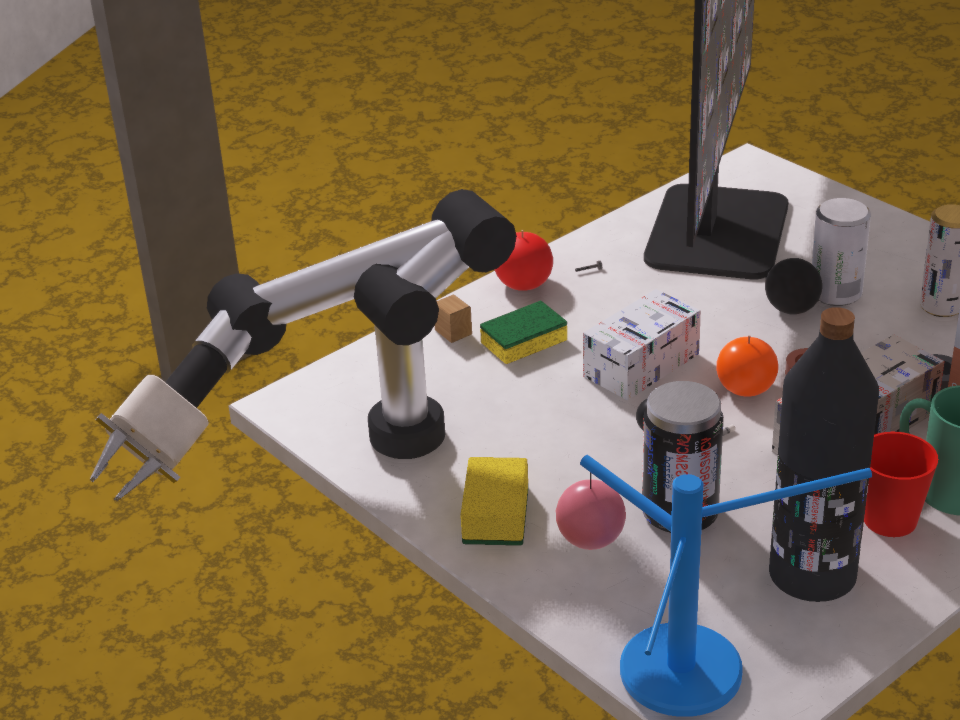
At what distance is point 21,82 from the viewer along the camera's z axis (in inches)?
181.72

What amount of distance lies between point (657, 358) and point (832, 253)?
0.27m

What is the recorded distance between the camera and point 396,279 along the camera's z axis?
1760 mm

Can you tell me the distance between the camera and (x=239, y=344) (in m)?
1.81

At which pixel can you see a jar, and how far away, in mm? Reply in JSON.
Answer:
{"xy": [682, 443], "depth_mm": 1656}

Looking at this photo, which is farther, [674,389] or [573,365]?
[573,365]

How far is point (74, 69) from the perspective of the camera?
183.92 inches

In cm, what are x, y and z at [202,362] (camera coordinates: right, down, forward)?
(-29.9, 0.3, 178.1)

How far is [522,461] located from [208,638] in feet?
3.87

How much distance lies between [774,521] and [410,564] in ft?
4.47

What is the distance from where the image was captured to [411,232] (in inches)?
70.39

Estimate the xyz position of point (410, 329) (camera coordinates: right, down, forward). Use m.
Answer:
(-0.074, -0.033, 1.763)

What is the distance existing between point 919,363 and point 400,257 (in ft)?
1.93

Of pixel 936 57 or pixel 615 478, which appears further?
pixel 936 57

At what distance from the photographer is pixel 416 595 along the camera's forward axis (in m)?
2.85

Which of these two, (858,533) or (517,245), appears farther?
(517,245)

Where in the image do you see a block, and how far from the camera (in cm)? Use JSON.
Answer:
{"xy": [453, 318], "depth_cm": 202.0}

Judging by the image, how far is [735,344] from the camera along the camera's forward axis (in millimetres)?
1901

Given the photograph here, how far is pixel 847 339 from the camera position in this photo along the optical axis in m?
1.50
